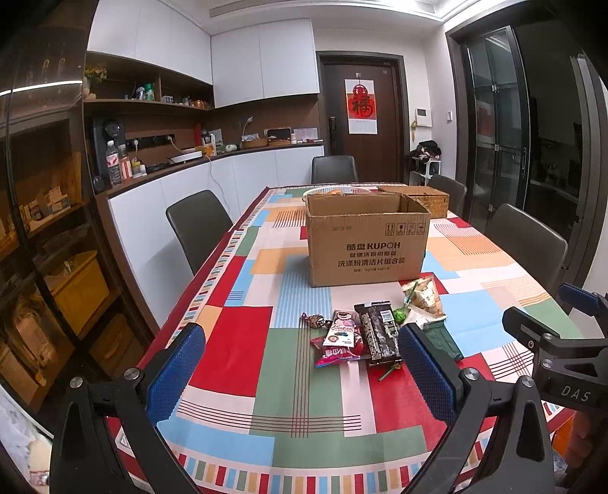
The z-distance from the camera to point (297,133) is 85.3 inches.
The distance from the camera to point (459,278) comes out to 17.3 inches.
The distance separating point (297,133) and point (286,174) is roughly 19.2 inches.
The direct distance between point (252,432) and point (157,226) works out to 44.9 inches.
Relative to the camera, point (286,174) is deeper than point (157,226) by 43.3 inches.
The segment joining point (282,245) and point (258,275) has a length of 5.9 inches.
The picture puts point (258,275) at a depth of 20.6 inches.
